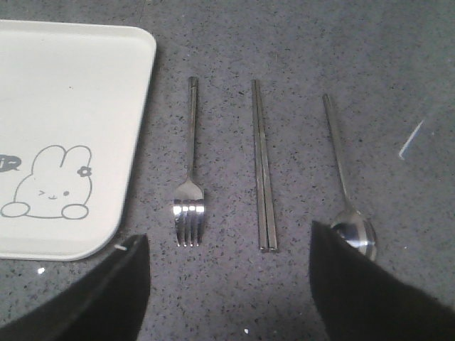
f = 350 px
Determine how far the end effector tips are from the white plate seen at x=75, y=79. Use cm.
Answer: 31.0 centimetres
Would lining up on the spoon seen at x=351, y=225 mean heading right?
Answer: Yep
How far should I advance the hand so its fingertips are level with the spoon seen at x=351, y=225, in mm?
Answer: 148 millimetres
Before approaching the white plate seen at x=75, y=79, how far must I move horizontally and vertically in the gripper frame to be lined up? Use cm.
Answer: 15.8 centimetres to the left, 2.4 centimetres up
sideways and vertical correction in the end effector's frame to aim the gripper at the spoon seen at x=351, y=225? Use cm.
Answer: 9.7 centimetres to the right, 7.5 centimetres down
